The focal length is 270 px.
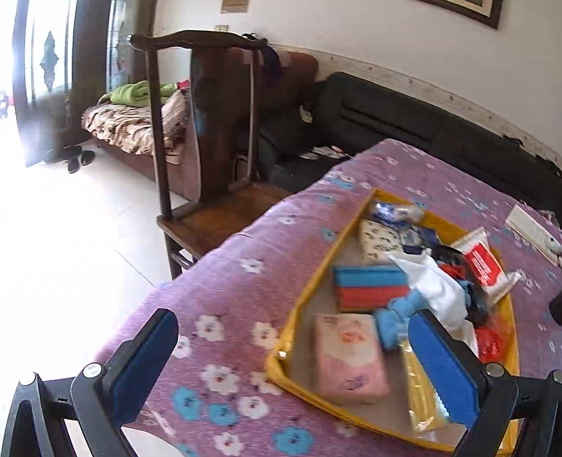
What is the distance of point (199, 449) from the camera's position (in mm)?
143

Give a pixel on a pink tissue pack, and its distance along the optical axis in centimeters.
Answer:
(350, 358), 18.7 centimeters

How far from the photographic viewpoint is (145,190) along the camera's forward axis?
1.672 meters

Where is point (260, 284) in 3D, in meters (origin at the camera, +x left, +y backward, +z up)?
(0.020, -0.257, -0.053)

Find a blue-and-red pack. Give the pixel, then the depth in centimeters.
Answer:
[367, 294], 24.6 centimeters

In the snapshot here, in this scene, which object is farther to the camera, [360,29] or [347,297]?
[360,29]

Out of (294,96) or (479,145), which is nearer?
(479,145)

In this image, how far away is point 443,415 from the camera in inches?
5.32

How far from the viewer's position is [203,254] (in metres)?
0.669

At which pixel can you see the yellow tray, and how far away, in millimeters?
(295,323), 196 millimeters

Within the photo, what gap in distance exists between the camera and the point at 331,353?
189mm

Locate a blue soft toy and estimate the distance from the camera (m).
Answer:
(396, 315), 0.217 m

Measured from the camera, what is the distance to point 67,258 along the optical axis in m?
1.116

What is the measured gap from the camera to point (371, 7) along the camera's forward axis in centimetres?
135.0

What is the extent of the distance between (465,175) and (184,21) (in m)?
2.893

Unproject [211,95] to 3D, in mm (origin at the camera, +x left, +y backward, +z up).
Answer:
(203, -706, 382)

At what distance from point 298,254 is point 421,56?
1822 millimetres

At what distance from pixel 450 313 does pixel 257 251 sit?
20.8 centimetres

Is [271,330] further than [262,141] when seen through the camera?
No

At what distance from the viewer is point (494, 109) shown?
1.249 m

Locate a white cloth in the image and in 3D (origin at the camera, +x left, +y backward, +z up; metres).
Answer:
(433,283), at (-0.150, -0.236, -0.054)

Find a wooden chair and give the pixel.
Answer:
(210,145)

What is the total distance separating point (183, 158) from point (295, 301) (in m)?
1.394
